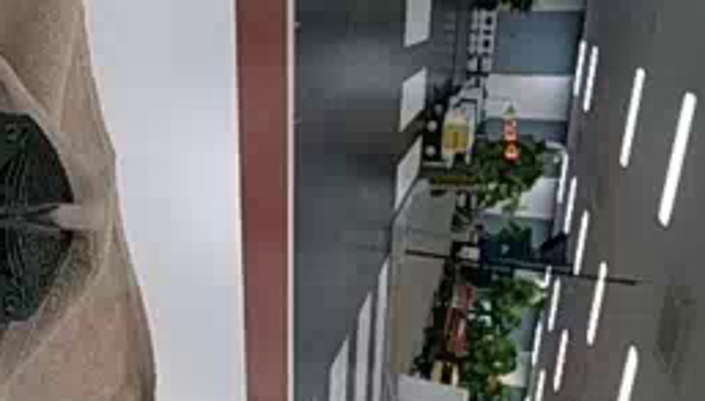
- Which would the camera see as farther away: the point at x=393, y=212 or the point at x=119, y=179?
= point at x=393, y=212
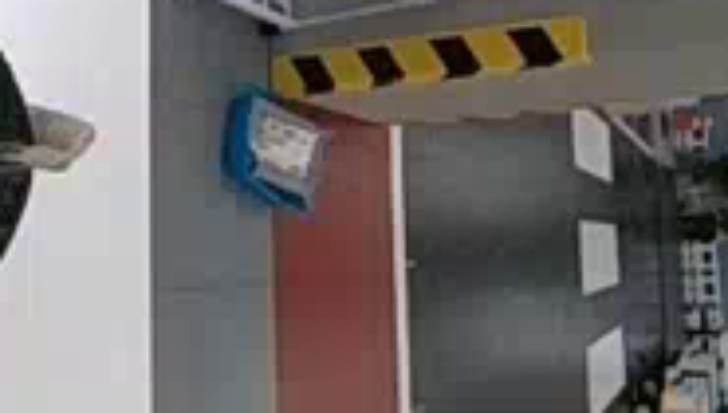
- Which would the camera see as farther away: the point at x=655, y=84 or the point at x=517, y=21?
= point at x=655, y=84
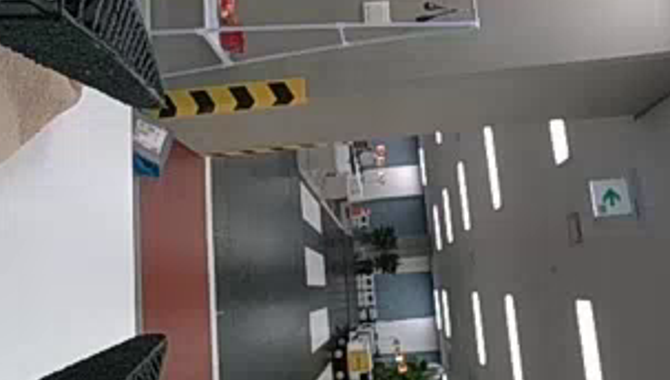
- Which would the camera see as farther away: the point at x=545, y=297 or the point at x=140, y=195?
= point at x=545, y=297
